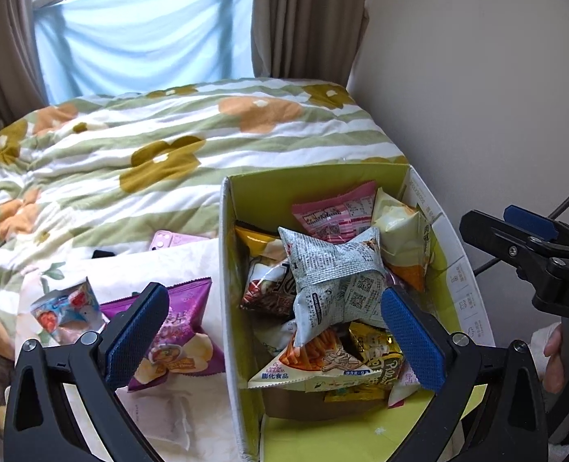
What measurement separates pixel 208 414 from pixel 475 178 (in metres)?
0.853

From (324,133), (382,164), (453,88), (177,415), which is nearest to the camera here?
(177,415)

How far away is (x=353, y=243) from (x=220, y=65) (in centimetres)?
129.3

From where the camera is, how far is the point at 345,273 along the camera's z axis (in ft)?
0.712

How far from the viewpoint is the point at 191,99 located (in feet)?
2.740

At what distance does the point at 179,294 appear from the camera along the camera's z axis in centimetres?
26.2

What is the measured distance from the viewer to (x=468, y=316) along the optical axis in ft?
0.677

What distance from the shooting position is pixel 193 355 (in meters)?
0.223

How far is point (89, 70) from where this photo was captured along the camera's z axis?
2.629 feet

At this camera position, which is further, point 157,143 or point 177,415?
point 157,143

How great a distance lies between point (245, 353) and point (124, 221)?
52.2cm

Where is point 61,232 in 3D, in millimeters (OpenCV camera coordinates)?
(-639, 18, 512)

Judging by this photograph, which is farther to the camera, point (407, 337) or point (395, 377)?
point (395, 377)

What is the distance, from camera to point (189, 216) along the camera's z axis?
59.6 centimetres

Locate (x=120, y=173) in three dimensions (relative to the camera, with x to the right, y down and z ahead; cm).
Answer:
(-51.2, -17.3, 65.1)

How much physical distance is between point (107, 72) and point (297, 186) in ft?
4.341

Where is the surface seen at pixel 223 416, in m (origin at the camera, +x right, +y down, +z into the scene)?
(-0.070, 0.223, 0.234)

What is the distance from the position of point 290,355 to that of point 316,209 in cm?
17.4

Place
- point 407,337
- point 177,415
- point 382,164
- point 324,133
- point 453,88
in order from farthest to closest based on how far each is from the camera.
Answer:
point 324,133, point 453,88, point 382,164, point 177,415, point 407,337

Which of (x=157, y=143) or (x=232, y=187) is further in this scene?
(x=157, y=143)

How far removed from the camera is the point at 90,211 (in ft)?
1.851

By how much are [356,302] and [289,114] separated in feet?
2.570

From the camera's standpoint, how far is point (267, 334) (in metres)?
0.276
